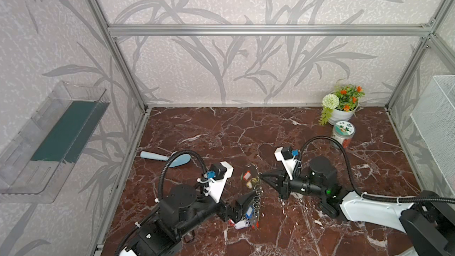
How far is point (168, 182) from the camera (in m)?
0.987
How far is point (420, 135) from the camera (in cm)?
87.9
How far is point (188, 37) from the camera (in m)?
1.013
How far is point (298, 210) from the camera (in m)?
0.916
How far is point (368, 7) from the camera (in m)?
0.934
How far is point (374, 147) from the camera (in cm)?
109.7
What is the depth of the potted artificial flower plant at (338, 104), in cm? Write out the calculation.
Physical size ≈ 14.8 cm
Edge pixels: (323, 96), (354, 112)
Apparent size = √((354 − 323)² + (112 − 96)²) = 35 px
Focal length ≈ 260 px
Depth = focal length × physical size / apparent size = 260 × 14.8 / 35 = 109.9 cm
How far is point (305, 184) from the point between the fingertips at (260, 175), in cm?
14.5
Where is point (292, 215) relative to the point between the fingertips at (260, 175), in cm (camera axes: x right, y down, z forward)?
11.4, 15.6, 10.1
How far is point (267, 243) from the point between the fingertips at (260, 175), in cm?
23.0
